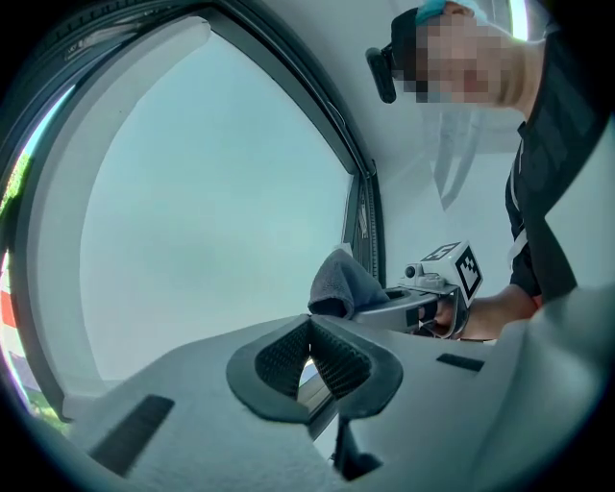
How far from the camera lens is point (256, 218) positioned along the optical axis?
0.948 feet

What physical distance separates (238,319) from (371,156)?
2.762 feet

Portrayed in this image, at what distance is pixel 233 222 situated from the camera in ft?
0.83

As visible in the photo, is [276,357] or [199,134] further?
[199,134]

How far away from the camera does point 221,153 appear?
214mm

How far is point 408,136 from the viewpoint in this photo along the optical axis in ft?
1.54

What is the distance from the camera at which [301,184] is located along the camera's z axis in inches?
15.38

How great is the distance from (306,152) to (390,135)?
0.42m

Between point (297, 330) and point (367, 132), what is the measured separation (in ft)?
2.35

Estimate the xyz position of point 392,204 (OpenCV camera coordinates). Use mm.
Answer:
(389, -186, 598)

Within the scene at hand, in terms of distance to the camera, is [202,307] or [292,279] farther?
[292,279]

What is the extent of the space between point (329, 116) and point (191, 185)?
1.360ft

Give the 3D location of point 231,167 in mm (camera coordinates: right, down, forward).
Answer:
(-142, -143, 233)

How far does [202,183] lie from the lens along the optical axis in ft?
0.65

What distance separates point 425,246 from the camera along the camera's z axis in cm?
49.7

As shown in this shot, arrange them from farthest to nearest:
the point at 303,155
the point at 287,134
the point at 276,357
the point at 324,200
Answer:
the point at 324,200 → the point at 303,155 → the point at 287,134 → the point at 276,357

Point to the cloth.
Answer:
(341, 283)

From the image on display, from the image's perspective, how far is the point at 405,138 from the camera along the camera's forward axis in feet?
1.58
